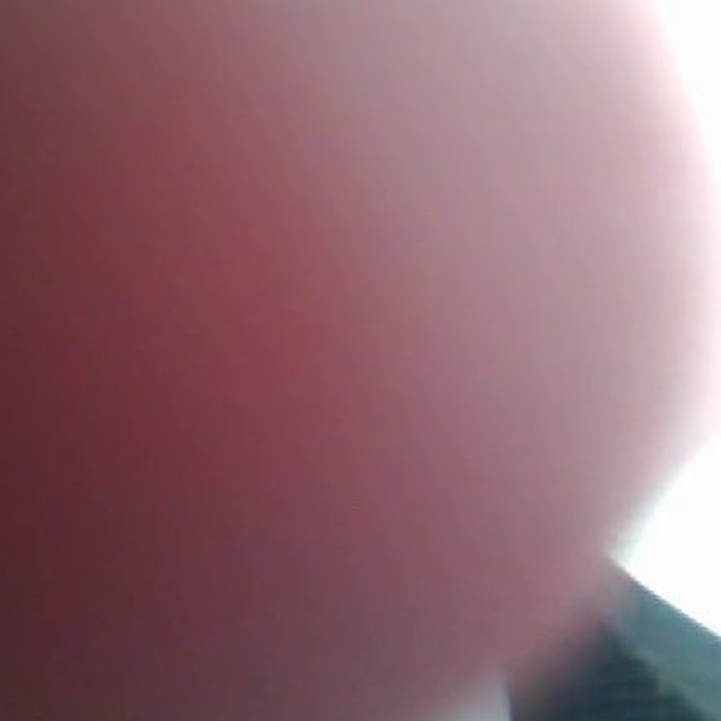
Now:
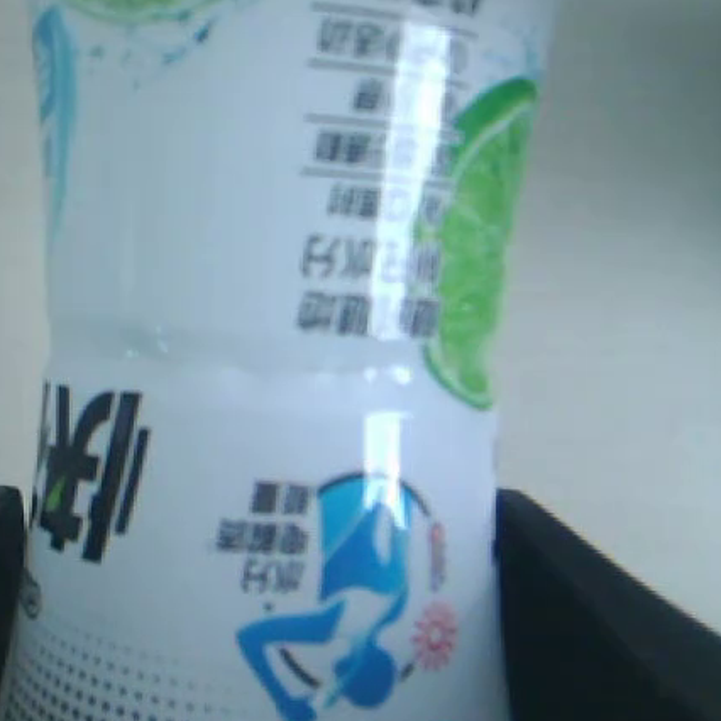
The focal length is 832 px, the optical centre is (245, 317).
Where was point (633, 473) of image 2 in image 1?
out of view
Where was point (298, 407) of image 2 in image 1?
out of view
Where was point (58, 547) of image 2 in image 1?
moved
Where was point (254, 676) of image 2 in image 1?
out of view
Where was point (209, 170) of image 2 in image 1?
out of view
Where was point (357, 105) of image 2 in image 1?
out of view
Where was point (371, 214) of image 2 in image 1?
out of view
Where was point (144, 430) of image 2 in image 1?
out of view
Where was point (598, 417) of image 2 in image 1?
out of view
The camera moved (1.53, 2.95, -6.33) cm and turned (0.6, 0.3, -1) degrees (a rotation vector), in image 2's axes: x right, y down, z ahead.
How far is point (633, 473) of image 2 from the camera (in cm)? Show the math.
Match in image 1: out of view, so can't triangulate
Estimated depth: about 22.7 cm
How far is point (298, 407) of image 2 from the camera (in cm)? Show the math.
Match in image 1: out of view, so can't triangulate
Estimated depth: about 8.1 cm
